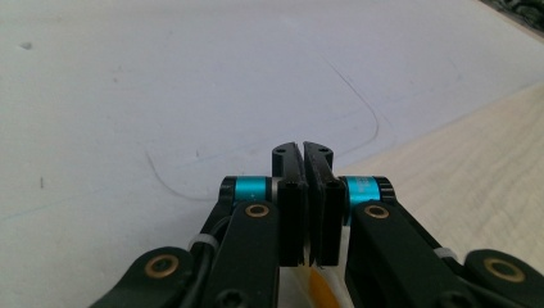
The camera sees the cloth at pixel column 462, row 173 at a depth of 17.1 centimetres.
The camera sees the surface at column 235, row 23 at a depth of 22.7 centimetres.
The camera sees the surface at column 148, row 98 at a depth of 15.7 centimetres.
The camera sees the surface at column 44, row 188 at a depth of 11.5 centimetres.
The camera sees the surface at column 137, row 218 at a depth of 11.5 centimetres.
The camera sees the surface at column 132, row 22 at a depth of 20.0 centimetres.
